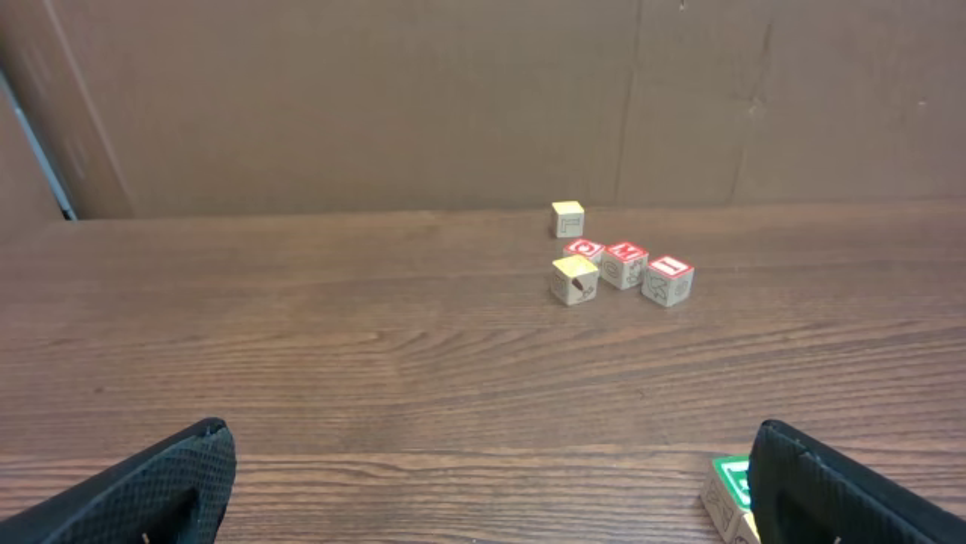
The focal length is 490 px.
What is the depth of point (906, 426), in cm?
30.4
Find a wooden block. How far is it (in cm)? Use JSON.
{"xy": [575, 277], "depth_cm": 41.5}
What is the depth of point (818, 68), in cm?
53.9
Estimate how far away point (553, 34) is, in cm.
52.6
